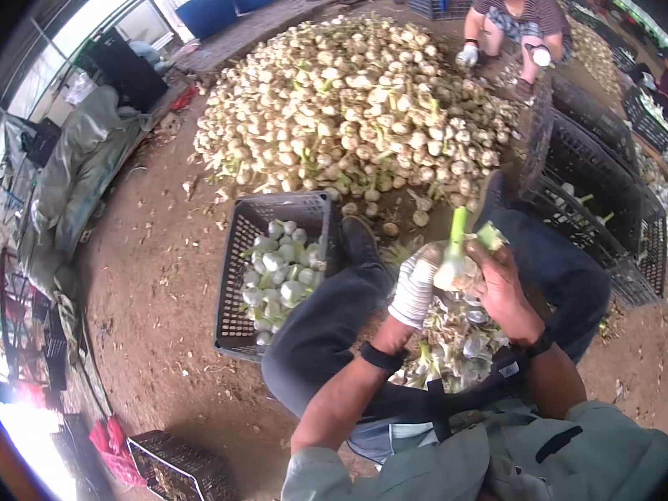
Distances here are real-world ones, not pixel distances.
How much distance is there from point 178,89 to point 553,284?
2281 mm

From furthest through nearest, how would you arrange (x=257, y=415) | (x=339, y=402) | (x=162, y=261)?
(x=162, y=261), (x=257, y=415), (x=339, y=402)

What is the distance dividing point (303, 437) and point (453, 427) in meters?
0.240

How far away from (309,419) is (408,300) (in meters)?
0.222

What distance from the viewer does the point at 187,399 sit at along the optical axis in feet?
2.621

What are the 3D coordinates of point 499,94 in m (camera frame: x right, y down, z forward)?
(0.789, -0.755, 0.875)

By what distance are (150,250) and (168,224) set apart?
175 mm

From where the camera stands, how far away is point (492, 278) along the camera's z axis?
11.21 inches

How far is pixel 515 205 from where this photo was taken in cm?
70.8

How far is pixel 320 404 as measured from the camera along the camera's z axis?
1.036ft

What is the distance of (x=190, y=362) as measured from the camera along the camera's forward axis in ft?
2.747

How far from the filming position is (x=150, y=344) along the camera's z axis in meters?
0.898

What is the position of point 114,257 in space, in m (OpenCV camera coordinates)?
(-1.373, 0.061, 1.153)

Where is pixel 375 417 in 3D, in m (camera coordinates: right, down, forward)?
(0.068, 0.296, 0.380)

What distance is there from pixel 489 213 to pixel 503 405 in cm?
53.6

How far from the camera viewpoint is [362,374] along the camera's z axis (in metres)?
0.323

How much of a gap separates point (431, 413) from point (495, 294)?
0.802ft

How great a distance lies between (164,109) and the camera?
1345 millimetres

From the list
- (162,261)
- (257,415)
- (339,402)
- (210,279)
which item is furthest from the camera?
(162,261)

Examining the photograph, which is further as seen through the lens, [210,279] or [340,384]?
[210,279]

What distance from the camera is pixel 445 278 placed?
305 millimetres

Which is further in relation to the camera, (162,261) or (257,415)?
(162,261)
